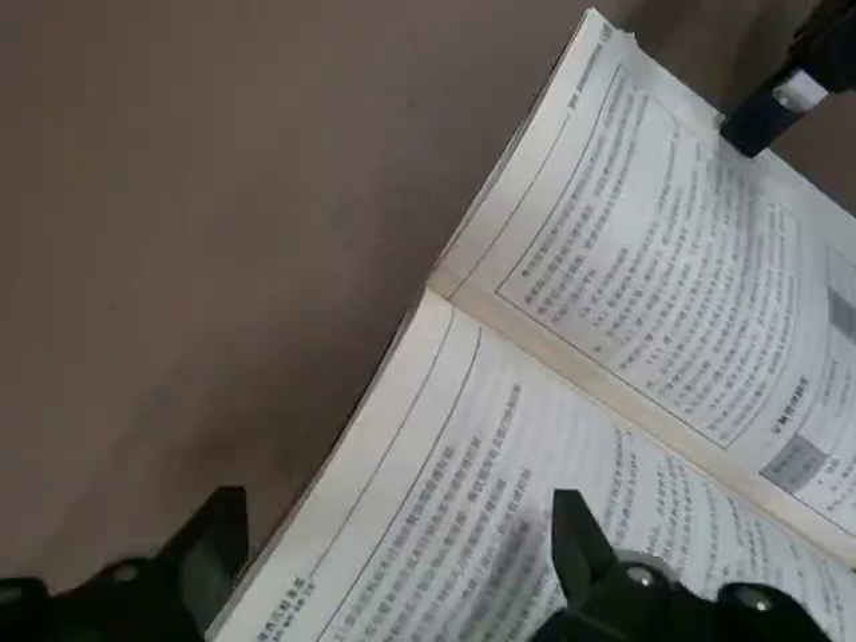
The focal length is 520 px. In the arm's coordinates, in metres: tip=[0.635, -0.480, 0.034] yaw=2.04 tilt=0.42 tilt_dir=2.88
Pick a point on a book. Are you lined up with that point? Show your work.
Book: pixel (629, 335)
Going straight down, the gripper lands at: (402, 496)
Offset right in the image ≈ 0.090 m
Offset up in the image ≈ 0.055 m
Image right, in the arm's axes = (cos(yaw), sin(yaw)) = (cos(2.04), sin(2.04)) = (-0.452, 0.892)
Image up, in the arm's axes = (-sin(yaw), cos(yaw)) = (-0.892, -0.452)
Move = offset right * image right + offset up * image up = 0.090 * (-0.452, 0.892) + 0.055 * (-0.892, -0.452) = (-0.090, 0.055) m
Target = tip + move = (0.635, -0.480) + (-0.090, 0.055) = (0.545, -0.425) m
Length of the move = sqrt((-0.090)^2 + 0.055^2) = 0.105 m
Lined up (within 0.02 m)? 0.105 >= 0.02, so no
